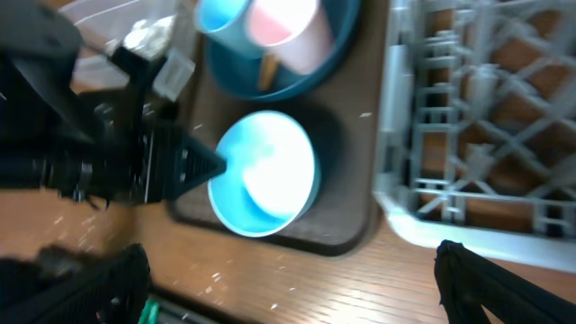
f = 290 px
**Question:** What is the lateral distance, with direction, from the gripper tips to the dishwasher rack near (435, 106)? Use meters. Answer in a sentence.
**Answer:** That's 0.138 m to the right.

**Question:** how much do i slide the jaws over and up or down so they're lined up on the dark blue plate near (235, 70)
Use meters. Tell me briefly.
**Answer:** Just 0.070 m to the left and 0.018 m up.

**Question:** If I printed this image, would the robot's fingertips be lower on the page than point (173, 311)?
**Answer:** No.

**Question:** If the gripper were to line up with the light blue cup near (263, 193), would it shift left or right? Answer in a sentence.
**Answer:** That's left.

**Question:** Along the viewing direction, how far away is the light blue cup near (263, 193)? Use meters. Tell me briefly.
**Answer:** Maybe 0.332 m.

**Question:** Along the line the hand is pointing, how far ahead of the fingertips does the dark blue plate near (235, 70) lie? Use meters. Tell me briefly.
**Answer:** About 0.334 m, forward only.

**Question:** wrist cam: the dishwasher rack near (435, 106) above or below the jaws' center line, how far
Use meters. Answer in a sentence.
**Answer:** That's 0.005 m up, gripper frame.

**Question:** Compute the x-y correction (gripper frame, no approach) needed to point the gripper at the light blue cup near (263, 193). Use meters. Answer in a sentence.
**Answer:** In the end effector's frame, pointing the fingers straight at the light blue cup near (263, 193) calls for a shift of 0.027 m to the left and 0.100 m down.

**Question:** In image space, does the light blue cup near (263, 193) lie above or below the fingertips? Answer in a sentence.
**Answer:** The light blue cup near (263, 193) appears above the fingertips in the photo.

